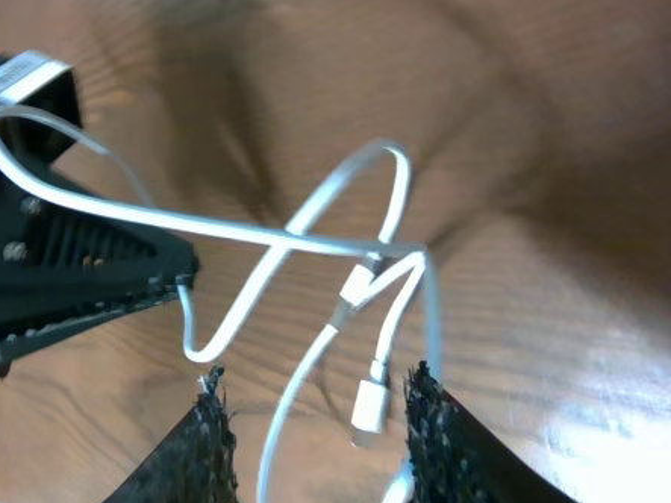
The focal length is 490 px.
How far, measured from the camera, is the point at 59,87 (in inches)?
8.41

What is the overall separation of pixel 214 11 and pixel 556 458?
26.0 cm

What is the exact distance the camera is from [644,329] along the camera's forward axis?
13.0 cm

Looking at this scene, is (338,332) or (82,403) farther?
(82,403)

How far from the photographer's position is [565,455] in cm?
14.3

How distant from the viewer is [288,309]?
0.22m

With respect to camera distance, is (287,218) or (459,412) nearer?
(459,412)

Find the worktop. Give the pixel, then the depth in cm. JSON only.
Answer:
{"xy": [611, 214], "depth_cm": 13.5}

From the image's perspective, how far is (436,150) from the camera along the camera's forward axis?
17.1 centimetres

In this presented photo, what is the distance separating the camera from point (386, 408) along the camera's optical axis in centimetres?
18.6

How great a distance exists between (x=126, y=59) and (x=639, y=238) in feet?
1.10

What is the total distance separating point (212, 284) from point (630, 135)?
0.20m

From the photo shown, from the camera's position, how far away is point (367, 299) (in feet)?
0.63

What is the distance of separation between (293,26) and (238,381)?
173 mm

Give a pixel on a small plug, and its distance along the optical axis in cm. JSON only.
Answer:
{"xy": [368, 415], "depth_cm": 19.2}

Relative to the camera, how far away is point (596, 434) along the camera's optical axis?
138mm

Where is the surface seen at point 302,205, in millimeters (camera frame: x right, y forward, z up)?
(-15, 217, 20)

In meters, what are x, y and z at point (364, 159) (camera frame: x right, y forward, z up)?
(0.010, 0.186, 0.034)

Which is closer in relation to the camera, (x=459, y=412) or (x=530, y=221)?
(x=459, y=412)

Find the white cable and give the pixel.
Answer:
[234,226]
